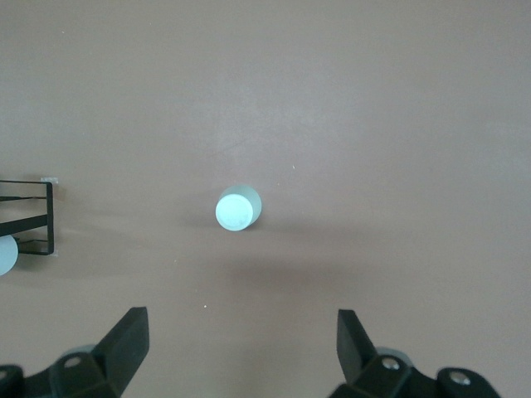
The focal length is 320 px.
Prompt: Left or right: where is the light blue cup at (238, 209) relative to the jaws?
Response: left

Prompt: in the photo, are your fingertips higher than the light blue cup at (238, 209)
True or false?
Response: false

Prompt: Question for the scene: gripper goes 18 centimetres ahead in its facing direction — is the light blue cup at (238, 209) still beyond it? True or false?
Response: true

